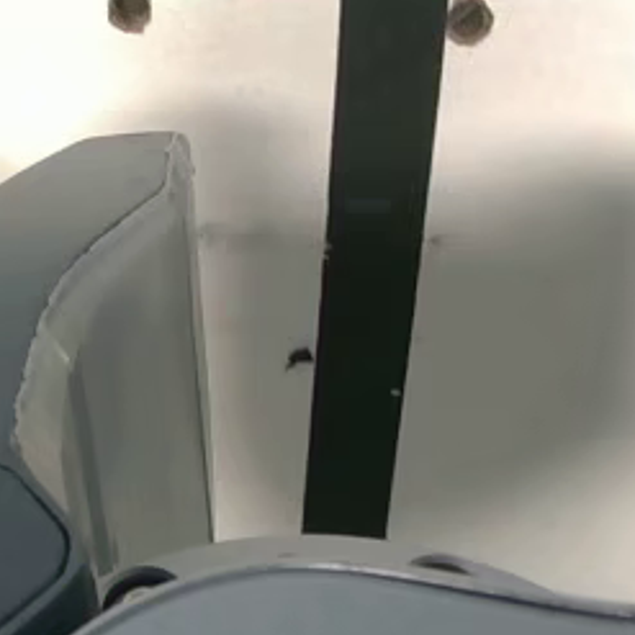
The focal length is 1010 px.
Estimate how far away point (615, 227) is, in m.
0.201
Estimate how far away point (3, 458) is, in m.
0.075
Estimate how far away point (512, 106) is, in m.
0.194
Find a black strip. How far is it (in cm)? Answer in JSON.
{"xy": [376, 248], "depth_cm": 20.9}
